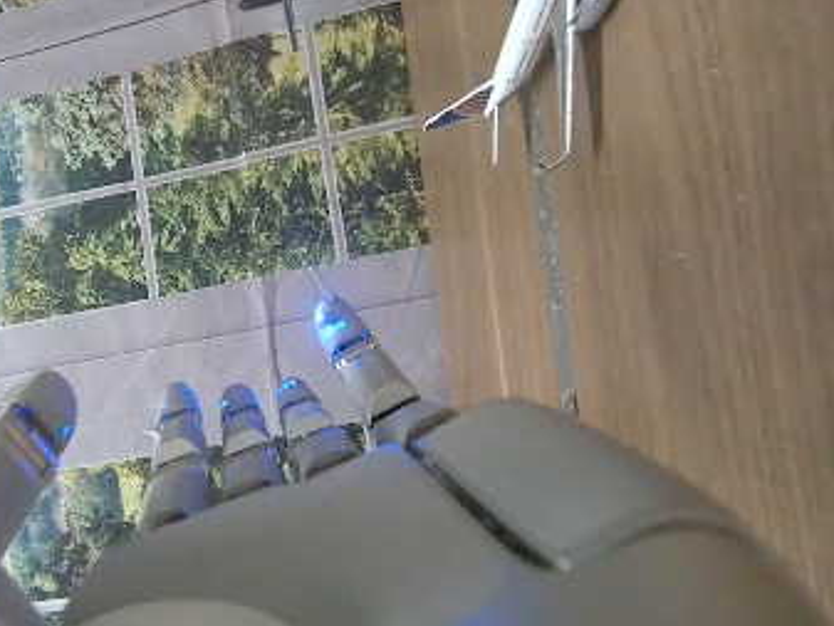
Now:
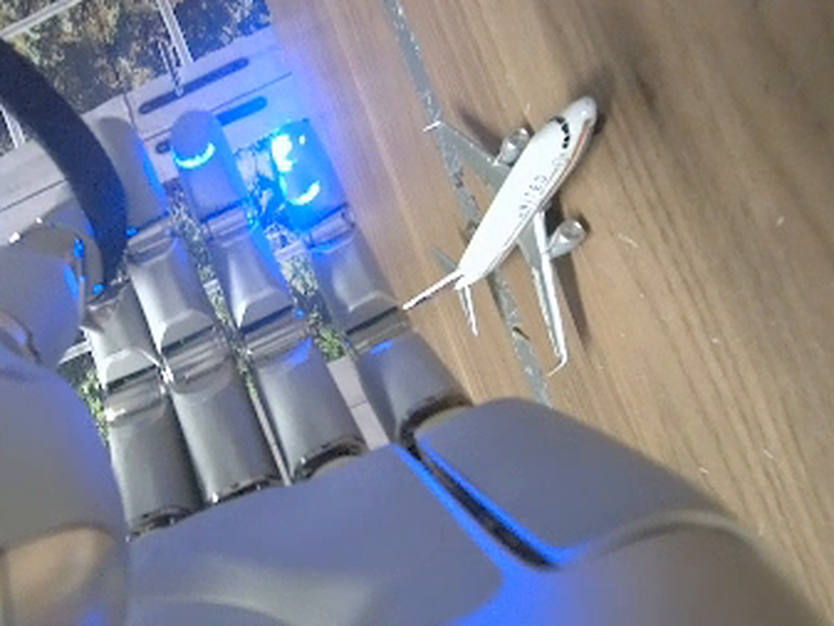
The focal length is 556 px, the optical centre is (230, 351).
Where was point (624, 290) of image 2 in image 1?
[643, 54]
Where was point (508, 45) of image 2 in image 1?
out of view
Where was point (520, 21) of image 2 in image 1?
out of view
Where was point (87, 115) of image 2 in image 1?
out of view
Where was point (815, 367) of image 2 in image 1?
[805, 52]
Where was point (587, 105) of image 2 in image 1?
out of view
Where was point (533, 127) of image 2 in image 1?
out of view
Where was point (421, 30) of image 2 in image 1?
out of view
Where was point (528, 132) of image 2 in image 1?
out of view
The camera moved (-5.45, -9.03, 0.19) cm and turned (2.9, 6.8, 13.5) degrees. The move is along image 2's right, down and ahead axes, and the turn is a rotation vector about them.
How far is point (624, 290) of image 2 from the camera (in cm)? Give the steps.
In image 1: (643, 54)
Lens distortion: small, but non-square pixels can throw off triangulation
Estimated depth ~ 20.7 cm
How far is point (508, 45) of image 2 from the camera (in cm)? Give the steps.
In image 1: out of view, so can't triangulate
Estimated depth ~ 22.3 cm
